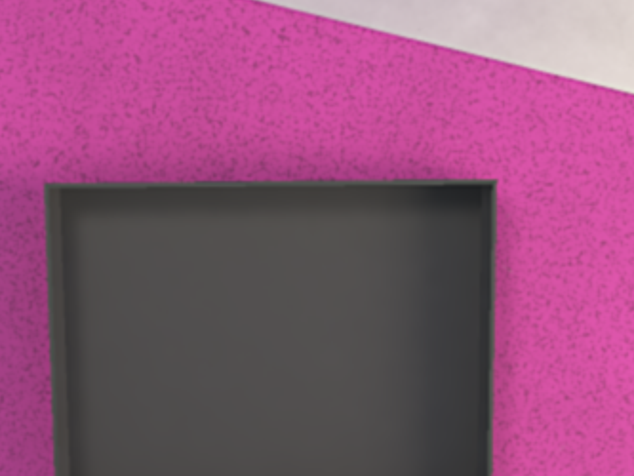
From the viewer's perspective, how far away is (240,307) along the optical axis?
0.46 m

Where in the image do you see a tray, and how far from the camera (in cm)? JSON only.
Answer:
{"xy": [271, 349], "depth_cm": 46.6}

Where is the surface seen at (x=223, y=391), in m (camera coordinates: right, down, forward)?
(-0.048, 0.079, 0.466)

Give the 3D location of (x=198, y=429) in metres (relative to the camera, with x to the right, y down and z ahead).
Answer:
(-0.061, 0.099, 0.467)

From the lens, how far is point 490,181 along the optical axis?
1.447 feet

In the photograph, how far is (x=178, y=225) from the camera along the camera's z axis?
0.46m

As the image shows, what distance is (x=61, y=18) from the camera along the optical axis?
452 millimetres

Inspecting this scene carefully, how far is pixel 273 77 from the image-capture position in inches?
18.07

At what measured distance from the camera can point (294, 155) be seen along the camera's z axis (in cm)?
46.2

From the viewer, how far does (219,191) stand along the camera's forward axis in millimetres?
459

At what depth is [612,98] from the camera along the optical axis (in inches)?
18.42
